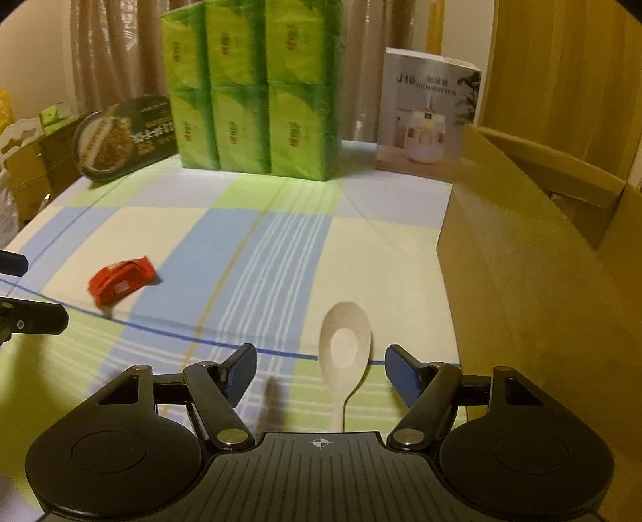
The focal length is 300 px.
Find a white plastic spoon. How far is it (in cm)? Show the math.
Location: (344, 339)
Edge pixels: (320, 366), (365, 368)
Size in the image = sqrt((365 - 320)**2 + (368 - 366)**2) = 45 px
Real size ~ 2.9 cm
Distance from the camera = focal length * real size / size in the image = 300 * 2.9 / 45 = 19.3 cm
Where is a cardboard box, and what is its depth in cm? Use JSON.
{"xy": [551, 307], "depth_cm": 9.0}
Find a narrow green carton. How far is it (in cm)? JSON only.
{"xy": [241, 124], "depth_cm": 35.3}
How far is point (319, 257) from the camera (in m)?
0.268
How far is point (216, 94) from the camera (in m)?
0.331
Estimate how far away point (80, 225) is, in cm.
31.0
